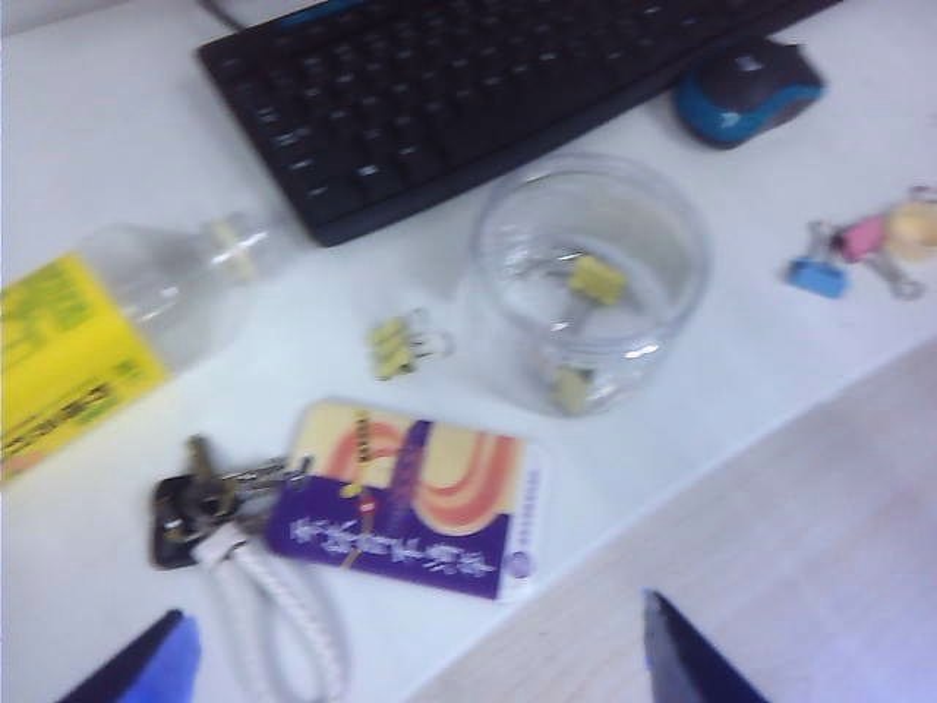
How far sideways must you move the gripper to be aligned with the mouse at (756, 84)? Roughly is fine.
16 centimetres right.

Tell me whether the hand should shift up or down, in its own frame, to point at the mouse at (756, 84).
Up.

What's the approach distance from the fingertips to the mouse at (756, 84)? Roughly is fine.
33 centimetres.

